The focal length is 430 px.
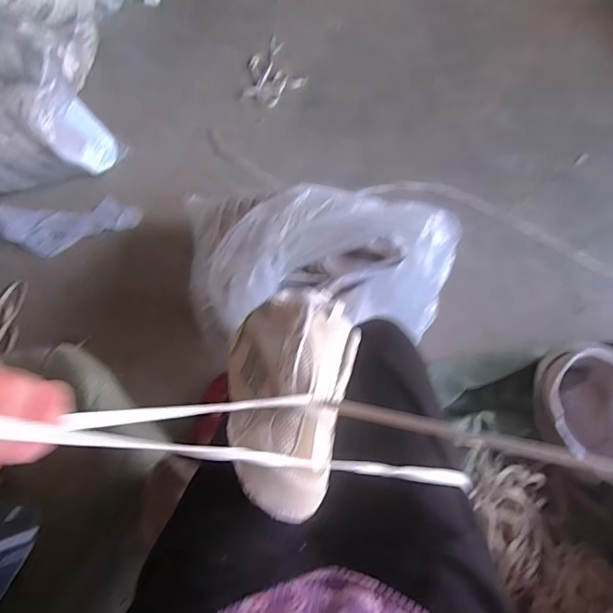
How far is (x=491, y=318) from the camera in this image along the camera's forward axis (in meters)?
0.94

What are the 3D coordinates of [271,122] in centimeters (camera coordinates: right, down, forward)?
(-9.4, -49.8, 116.4)

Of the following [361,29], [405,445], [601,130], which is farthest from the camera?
[361,29]

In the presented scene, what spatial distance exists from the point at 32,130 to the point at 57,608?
0.87 meters

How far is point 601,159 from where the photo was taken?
1.10 meters

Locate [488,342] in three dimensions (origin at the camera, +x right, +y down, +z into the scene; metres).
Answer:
(0.388, 0.076, 0.913)

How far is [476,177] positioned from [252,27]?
832 mm

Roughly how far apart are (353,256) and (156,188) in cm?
52.6

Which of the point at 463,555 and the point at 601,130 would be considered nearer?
the point at 463,555

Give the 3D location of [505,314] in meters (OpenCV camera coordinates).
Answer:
(0.435, 0.017, 0.937)

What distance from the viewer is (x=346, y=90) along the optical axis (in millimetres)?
1216

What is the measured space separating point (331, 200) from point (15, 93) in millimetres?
705

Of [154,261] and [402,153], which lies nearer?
[154,261]

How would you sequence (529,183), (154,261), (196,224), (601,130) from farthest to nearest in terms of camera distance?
(601,130) → (529,183) → (154,261) → (196,224)

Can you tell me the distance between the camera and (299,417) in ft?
1.22

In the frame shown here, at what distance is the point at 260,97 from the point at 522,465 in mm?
1088

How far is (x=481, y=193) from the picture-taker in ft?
3.51

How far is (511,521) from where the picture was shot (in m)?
0.67

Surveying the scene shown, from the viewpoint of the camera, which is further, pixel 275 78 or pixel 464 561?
pixel 275 78

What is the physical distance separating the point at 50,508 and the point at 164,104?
3.374 feet

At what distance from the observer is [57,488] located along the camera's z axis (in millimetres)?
572

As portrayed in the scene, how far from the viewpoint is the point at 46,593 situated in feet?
1.88

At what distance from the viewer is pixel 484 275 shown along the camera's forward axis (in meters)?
0.96
